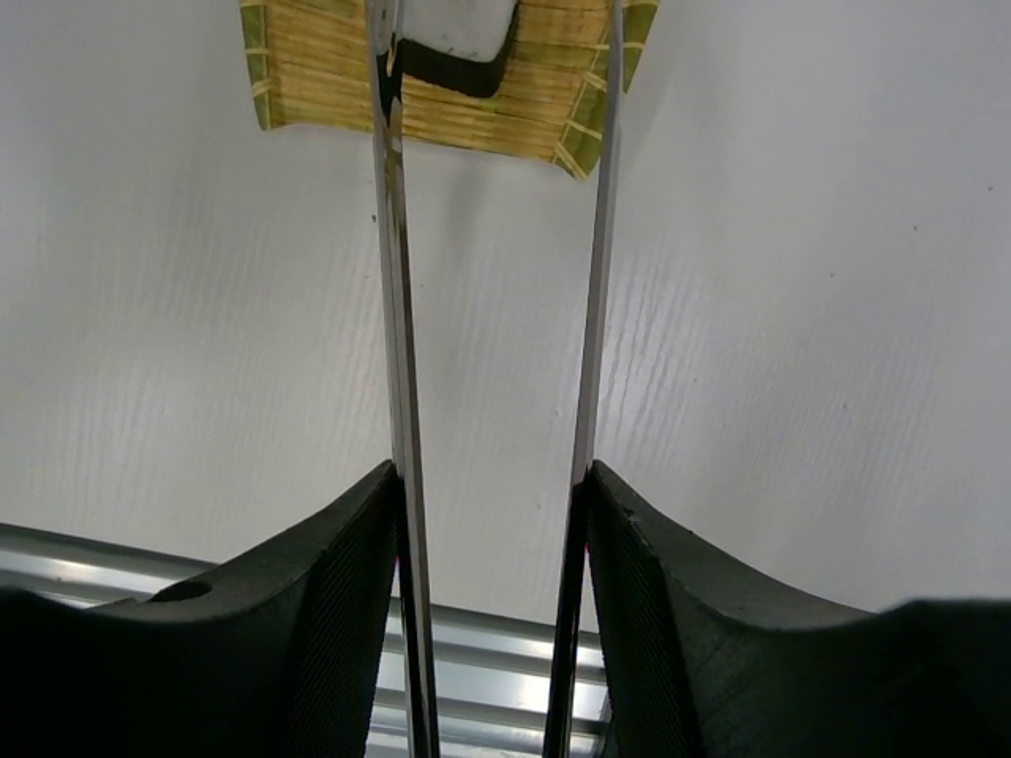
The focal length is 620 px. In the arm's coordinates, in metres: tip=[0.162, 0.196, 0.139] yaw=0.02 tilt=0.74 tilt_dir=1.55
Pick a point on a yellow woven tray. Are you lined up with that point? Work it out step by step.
Yellow woven tray: pixel (304, 43)
Going straight down, the gripper lands at: (484, 389)
Error right in the picture: about -0.066 m
Error up in the picture: about 0.133 m
Picture right, in the arm's axes = (cos(yaw), sin(yaw)) = (cos(0.02), sin(0.02)) = (1.000, 0.020)
Picture up, in the arm's axes = (-sin(yaw), cos(yaw)) = (-0.020, 1.000)
Move = error right * picture right + error up * picture up = -0.066 * (1.000, 0.020) + 0.133 * (-0.020, 1.000) = (-0.069, 0.132) m
Goal = tip + move = (0.162, 0.196) + (-0.069, 0.132) = (0.093, 0.328) m
Distance to move = sqrt((-0.069)^2 + 0.132^2) = 0.149 m
Lined up (within 0.02 m)? 0.149 >= 0.02, so no
